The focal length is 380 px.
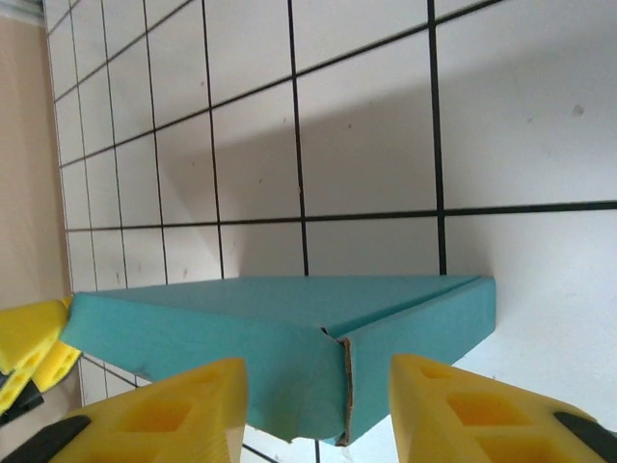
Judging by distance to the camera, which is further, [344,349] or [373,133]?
[373,133]

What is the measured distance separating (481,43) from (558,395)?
173 millimetres

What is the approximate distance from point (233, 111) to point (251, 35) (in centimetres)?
5.8

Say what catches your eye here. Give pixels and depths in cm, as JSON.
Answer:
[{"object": "box", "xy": [241, 338], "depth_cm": 11.6}]

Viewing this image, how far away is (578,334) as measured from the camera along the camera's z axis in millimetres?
169

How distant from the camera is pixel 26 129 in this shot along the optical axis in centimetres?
64.5

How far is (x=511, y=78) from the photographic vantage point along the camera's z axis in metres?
0.178

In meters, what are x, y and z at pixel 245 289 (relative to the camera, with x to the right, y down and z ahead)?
(-0.033, 0.029, 0.202)

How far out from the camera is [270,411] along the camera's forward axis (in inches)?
3.97

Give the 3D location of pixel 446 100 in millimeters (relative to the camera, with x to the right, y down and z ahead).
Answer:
(73, -70, 198)

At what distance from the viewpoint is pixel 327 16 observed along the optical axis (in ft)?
0.797

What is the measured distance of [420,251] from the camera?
8.46 inches

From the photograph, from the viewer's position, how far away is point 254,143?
29.7 cm

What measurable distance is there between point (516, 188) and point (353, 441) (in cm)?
14.2

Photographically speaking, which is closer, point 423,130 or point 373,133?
point 423,130

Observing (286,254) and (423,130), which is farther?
(286,254)

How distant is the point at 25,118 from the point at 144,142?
1.294 feet

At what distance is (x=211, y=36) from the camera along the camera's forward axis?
32.2 centimetres
